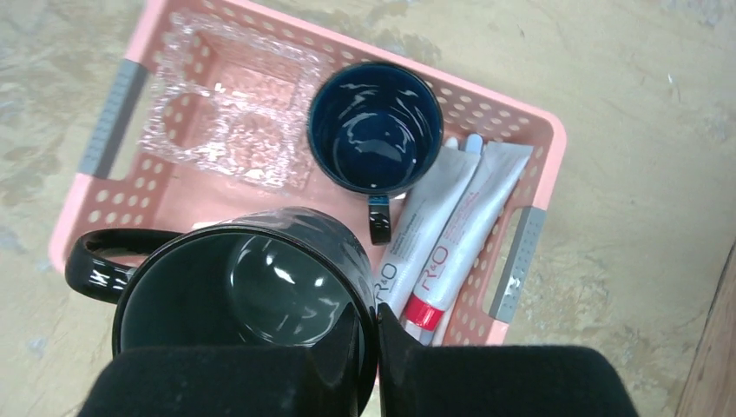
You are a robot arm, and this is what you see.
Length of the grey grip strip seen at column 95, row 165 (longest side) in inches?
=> 3.1
